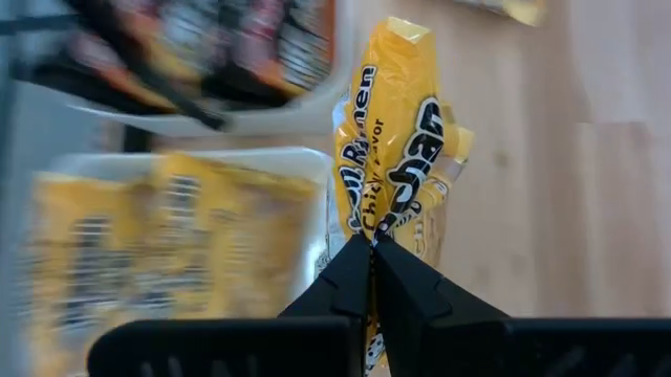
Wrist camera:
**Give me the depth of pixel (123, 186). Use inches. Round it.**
8 in

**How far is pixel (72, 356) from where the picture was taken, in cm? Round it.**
19 cm

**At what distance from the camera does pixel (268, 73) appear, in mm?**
215 mm

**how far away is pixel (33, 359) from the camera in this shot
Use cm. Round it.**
19 cm

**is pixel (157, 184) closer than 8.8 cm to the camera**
Nope

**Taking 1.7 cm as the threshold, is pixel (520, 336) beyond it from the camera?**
Yep

